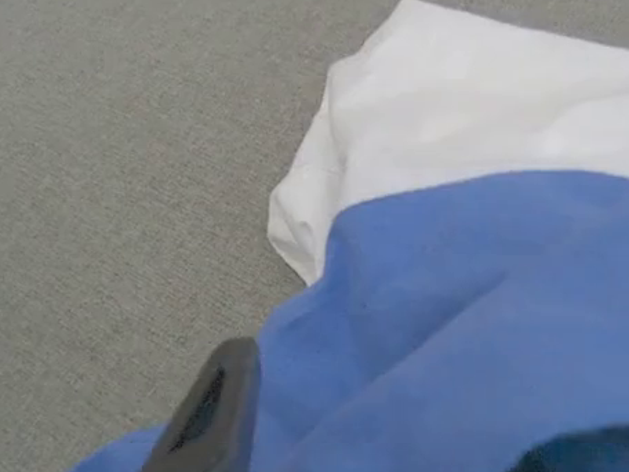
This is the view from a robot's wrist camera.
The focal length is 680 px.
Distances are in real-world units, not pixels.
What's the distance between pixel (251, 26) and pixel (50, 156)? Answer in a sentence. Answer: Measured point to point, pixel (251, 26) and pixel (50, 156) are 11.5 cm apart.
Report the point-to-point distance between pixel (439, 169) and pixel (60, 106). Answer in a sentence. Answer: A straight line from pixel (439, 169) to pixel (60, 106) would be 22.8 cm long.
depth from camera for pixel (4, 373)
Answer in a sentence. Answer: The distance from the camera to pixel (4, 373) is 23.9 cm.
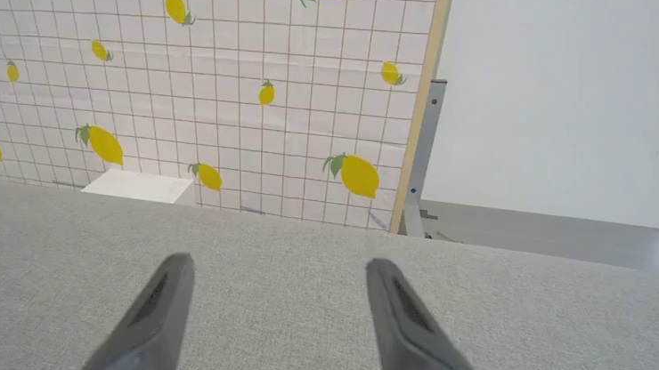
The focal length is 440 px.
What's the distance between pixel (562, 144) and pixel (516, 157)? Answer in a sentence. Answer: Measured point to point, pixel (562, 144) and pixel (516, 157) are 9.4 cm apart.
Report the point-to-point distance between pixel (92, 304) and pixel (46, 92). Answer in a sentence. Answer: A straight line from pixel (92, 304) to pixel (46, 92) would be 85.9 cm long.
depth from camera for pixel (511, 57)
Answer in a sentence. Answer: The distance from the camera to pixel (511, 57) is 101.0 cm.
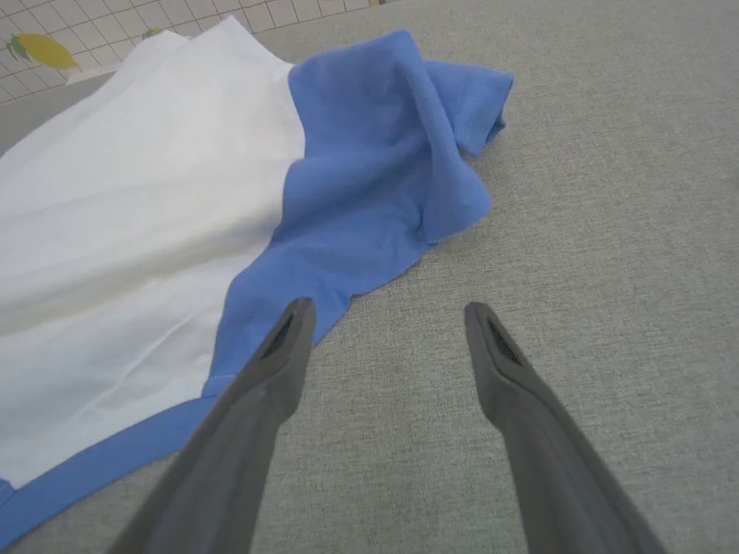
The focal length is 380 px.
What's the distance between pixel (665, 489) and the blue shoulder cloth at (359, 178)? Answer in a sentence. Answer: Measured point to point, pixel (665, 489) and the blue shoulder cloth at (359, 178) are 16.6 cm apart.
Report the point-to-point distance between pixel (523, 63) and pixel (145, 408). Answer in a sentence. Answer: A straight line from pixel (523, 63) to pixel (145, 408) would be 29.4 cm long.
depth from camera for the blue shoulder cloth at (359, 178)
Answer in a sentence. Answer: The distance from the camera to the blue shoulder cloth at (359, 178) is 16.3 cm.
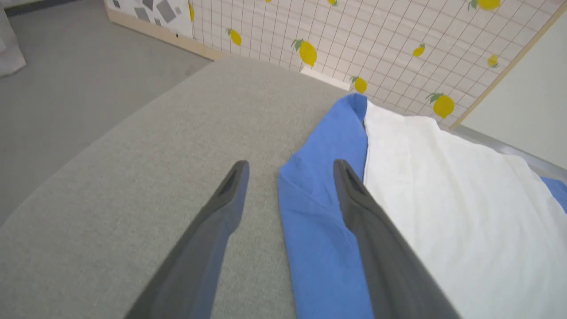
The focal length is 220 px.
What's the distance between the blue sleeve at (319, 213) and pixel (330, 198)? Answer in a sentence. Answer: Measured point to point, the blue sleeve at (319, 213) and pixel (330, 198) are 2.3 cm apart.
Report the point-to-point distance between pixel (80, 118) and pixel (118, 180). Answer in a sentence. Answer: A straight line from pixel (80, 118) to pixel (118, 180) would be 77.2 cm long.
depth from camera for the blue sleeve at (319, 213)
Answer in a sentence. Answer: The distance from the camera to the blue sleeve at (319, 213) is 23.2 cm.
